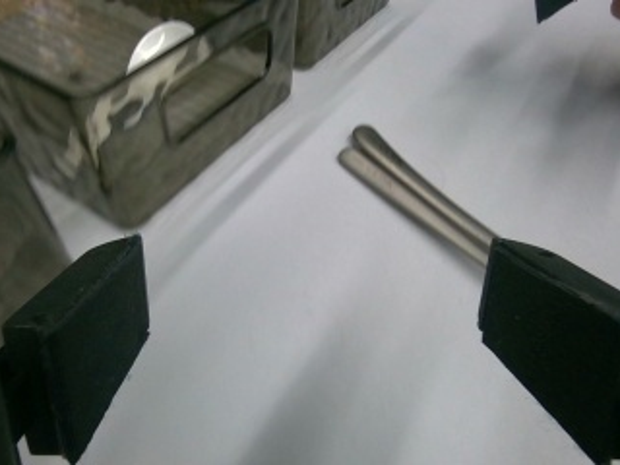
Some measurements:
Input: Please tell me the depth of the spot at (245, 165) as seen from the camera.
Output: 236 millimeters, roughly.
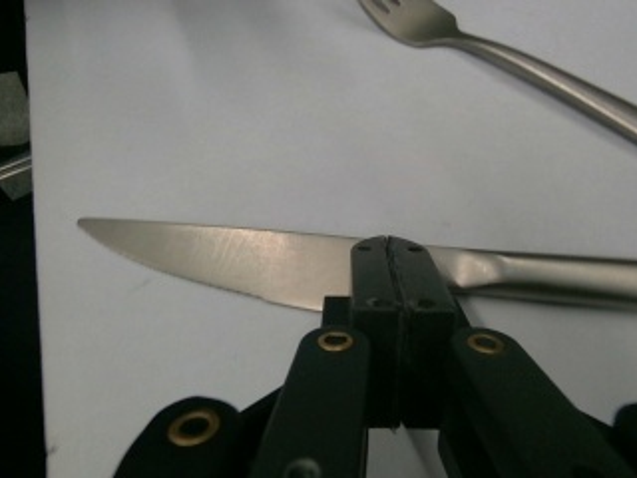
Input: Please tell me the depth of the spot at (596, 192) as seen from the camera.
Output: 114 millimeters, roughly.
